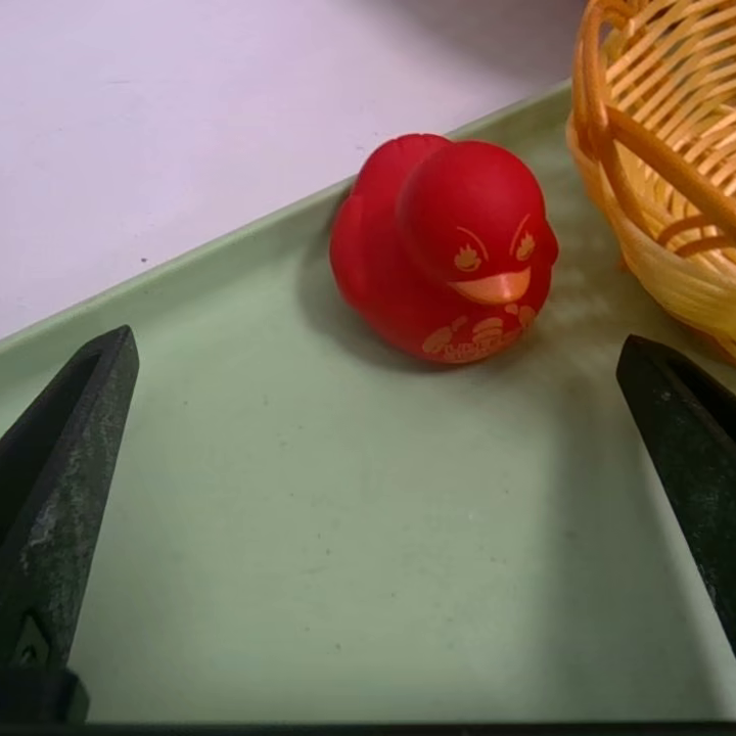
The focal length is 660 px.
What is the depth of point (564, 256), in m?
0.156
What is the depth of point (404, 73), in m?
0.198
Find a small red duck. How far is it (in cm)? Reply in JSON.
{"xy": [442, 236], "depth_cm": 11.0}
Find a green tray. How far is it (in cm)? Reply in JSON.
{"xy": [392, 545], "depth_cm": 12.0}
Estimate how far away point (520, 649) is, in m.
0.110
